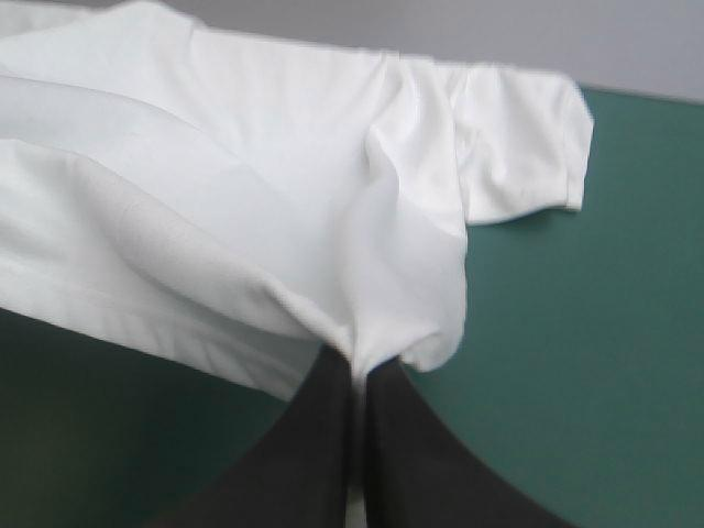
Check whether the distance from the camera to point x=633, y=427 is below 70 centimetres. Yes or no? yes
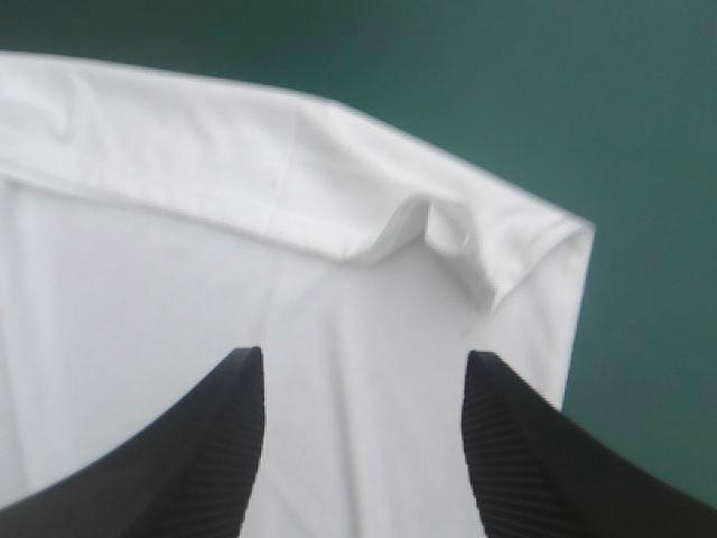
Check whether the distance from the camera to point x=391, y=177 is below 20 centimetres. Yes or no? no
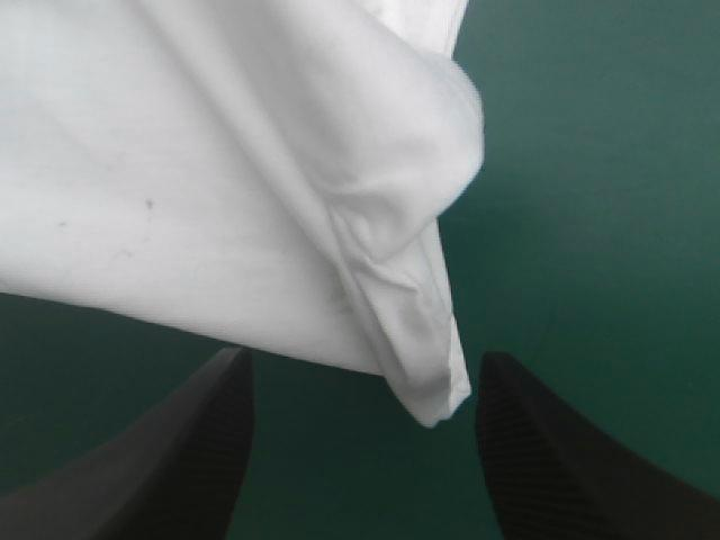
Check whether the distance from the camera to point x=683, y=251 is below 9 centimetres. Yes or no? no
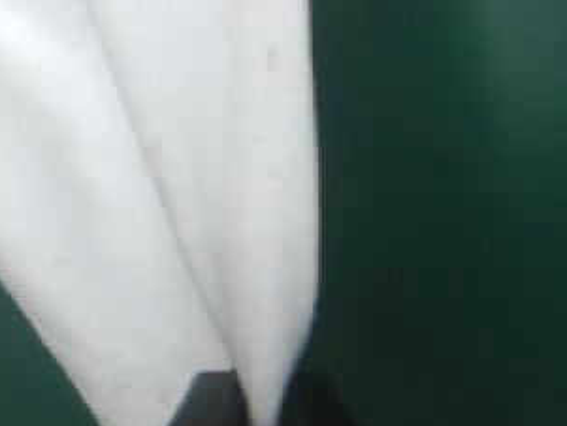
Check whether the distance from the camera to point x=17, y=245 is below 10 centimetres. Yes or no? no
